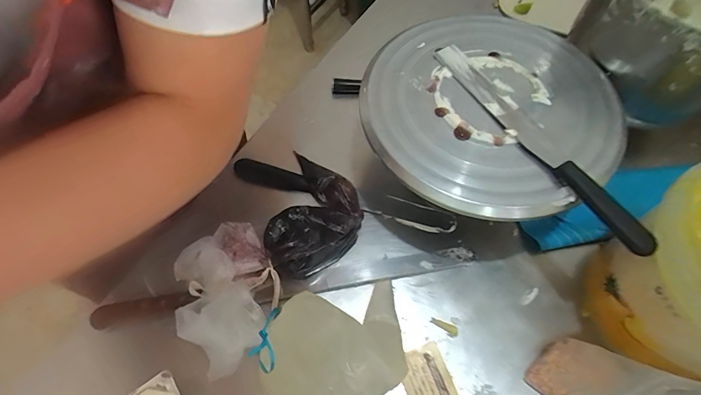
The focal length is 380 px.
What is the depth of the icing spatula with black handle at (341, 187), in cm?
53.2
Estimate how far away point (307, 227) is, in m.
0.459
